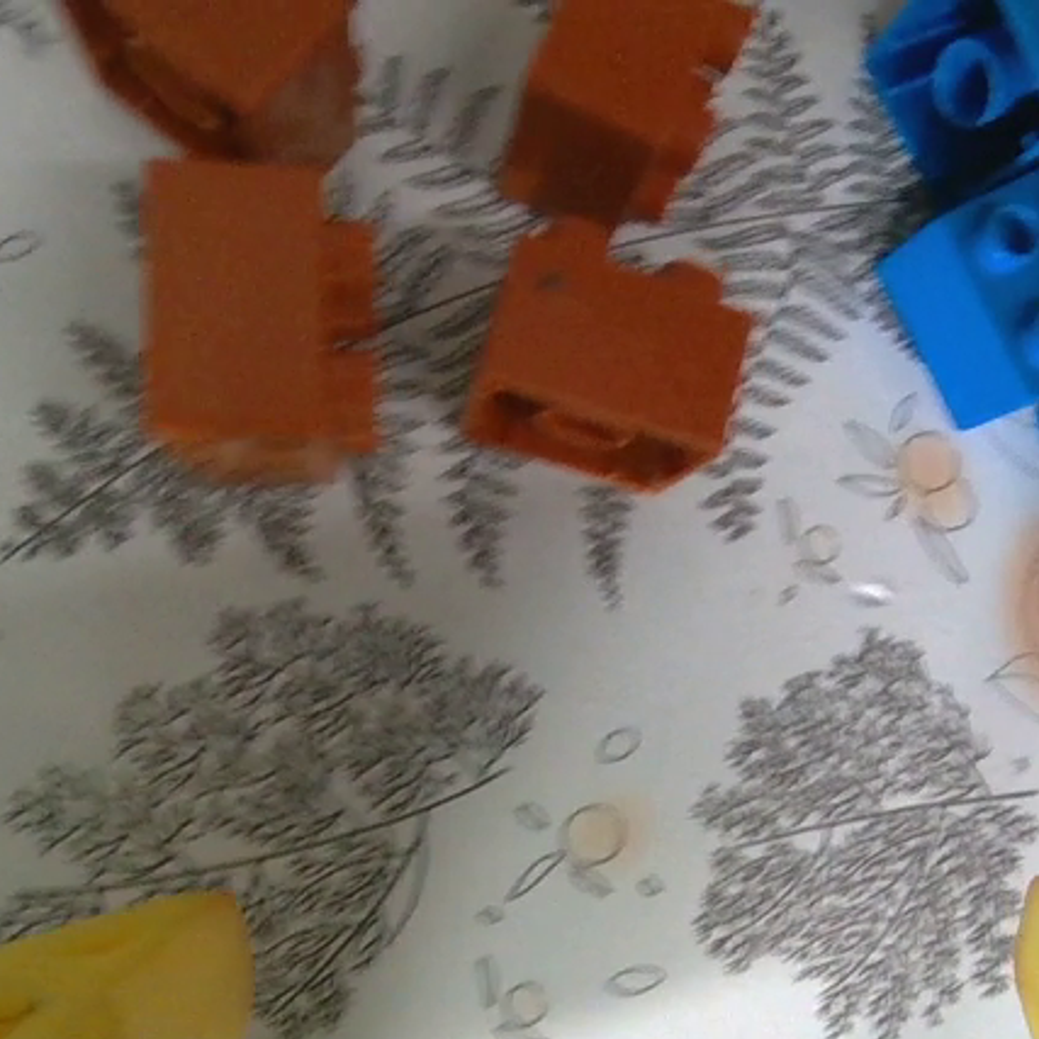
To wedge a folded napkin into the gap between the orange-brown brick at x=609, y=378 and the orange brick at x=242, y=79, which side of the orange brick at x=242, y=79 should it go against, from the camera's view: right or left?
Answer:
right
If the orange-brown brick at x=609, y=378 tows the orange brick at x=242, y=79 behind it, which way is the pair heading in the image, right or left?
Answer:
right
